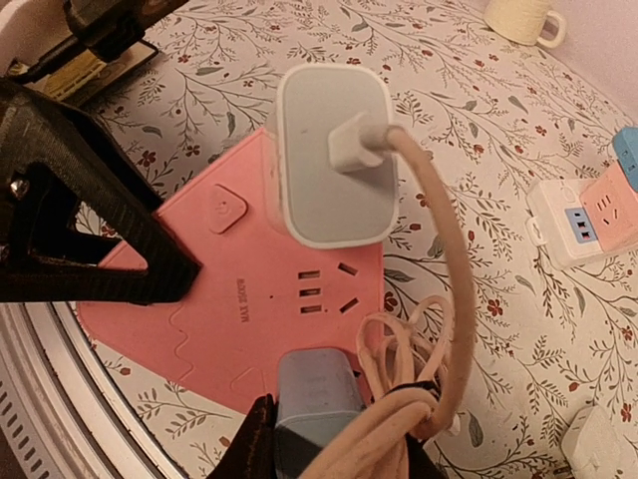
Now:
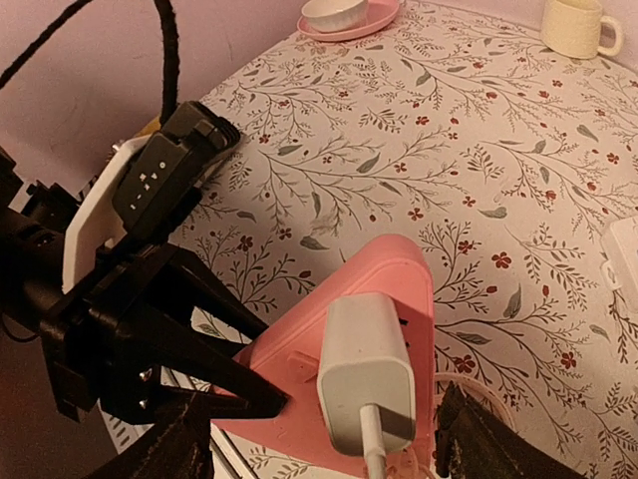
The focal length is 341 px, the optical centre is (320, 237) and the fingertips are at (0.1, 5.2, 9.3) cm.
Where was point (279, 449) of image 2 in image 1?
[176, 377]
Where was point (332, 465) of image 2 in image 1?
[245, 403]
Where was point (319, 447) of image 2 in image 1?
[229, 367]
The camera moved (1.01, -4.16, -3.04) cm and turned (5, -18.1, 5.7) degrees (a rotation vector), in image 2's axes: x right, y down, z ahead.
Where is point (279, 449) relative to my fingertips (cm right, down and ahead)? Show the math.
Match in image 1: (176, 377)
Lens distortion: too large to triangulate
Depth ~ 15.5 cm
Right of the camera ~ -2.2 cm
Down from the camera ~ 11.2 cm
From the fingertips = (right, down, depth) - fingertips = (-2.2, 11.2, 15.5) - (0.1, 5.2, 9.3) = (-2.3, 6.0, 6.2) cm
Between the fingers? no
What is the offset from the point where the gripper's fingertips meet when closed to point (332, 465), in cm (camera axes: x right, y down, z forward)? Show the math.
Match in image 1: (245, 403)
Lens distortion: too large to triangulate
Depth ~ 16.4 cm
Right of the camera ~ 0.7 cm
Down from the camera ~ 13.0 cm
From the fingertips = (right, down, depth) - fingertips = (0.7, 13.0, 16.4) - (0.1, 5.2, 9.3) = (0.6, 7.8, 7.1) cm
Between the fingers? no
